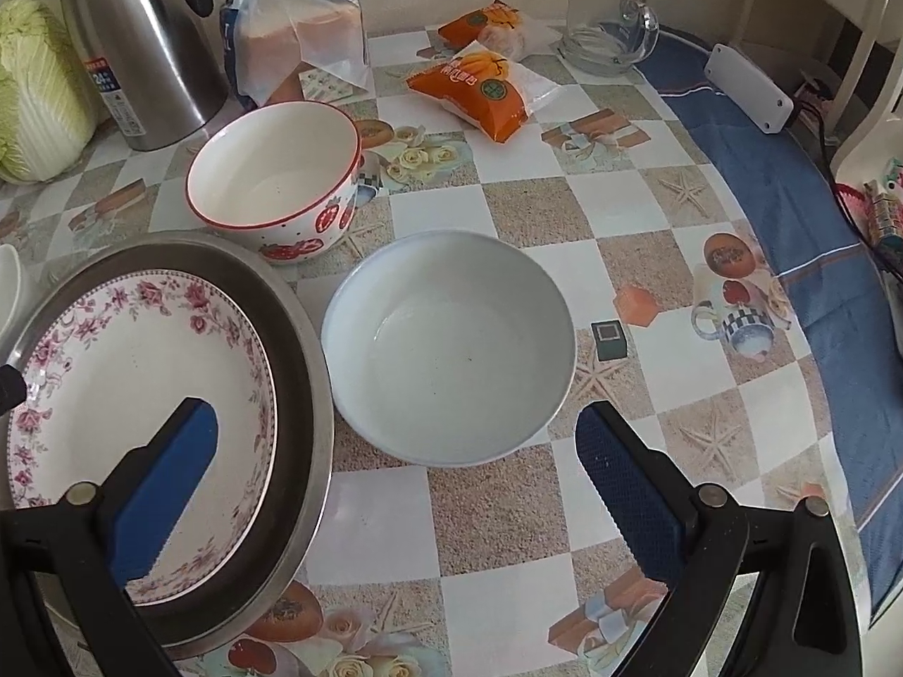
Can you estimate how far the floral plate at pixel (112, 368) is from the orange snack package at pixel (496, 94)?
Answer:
12.8 in
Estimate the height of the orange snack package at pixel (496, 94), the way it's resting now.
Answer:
1.7 in
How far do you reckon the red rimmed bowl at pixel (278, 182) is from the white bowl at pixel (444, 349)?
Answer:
7.1 in
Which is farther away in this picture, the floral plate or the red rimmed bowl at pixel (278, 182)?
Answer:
the red rimmed bowl
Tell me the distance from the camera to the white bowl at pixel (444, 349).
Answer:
8.8 in
